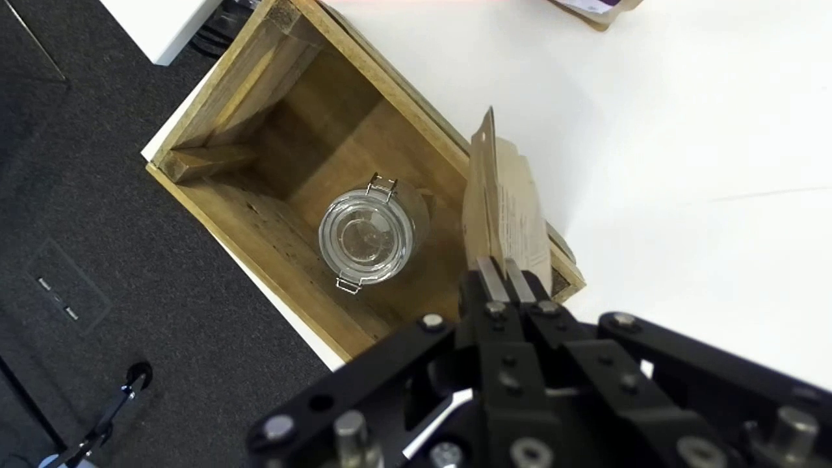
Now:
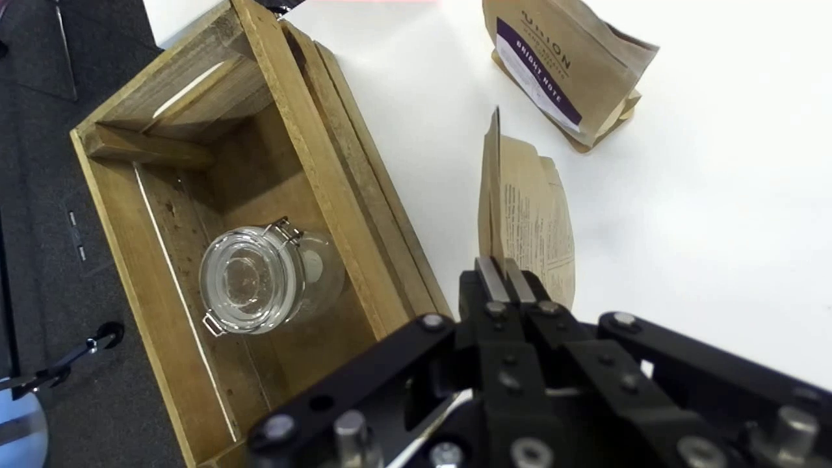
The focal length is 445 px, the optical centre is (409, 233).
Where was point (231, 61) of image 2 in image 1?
[273, 49]
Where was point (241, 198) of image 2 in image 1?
[299, 179]
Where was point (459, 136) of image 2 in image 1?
[489, 52]
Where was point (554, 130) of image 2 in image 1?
[573, 19]
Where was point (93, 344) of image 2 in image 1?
[130, 390]
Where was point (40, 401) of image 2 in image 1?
[95, 463]
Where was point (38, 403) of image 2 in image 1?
[94, 466]
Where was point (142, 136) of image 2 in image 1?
[204, 149]
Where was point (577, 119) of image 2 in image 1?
[614, 3]
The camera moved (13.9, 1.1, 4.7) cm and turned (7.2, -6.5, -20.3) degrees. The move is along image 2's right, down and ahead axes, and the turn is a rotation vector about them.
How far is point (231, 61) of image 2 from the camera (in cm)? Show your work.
Match in image 1: (273, 49)
Lens distortion: small
Without the rotation = (273, 49) rotated by (-7.2, 6.5, 20.3) degrees = (388, 89)
Parallax in x = 388 - 231 = 157 px
Pixels from centre = 388 - 409 = -21 px
Depth = (focal length * move right - pixels from centre * move ahead) / parallax = (445 * 13.9 - (-21) * 4.7) / 157 = (6185.5 - (-98.7)) / 157 = 6284.2 / 157 = 40.0 cm
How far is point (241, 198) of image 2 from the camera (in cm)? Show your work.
Match in image 1: (299, 179)
Lens distortion: small
Without the rotation = (299, 179) rotated by (-7.2, 6.5, 20.3) degrees = (366, 210)
Parallax in x = 366 - 241 = 125 px
Pixels from centre = 366 - 409 = -43 px
Depth = (focal length * move right - pixels from centre * move ahead) / parallax = (445 * 13.9 - (-43) * 4.7) / 125 = (6185.5 - (-202.1)) / 125 = 6387.6 / 125 = 51.1 cm
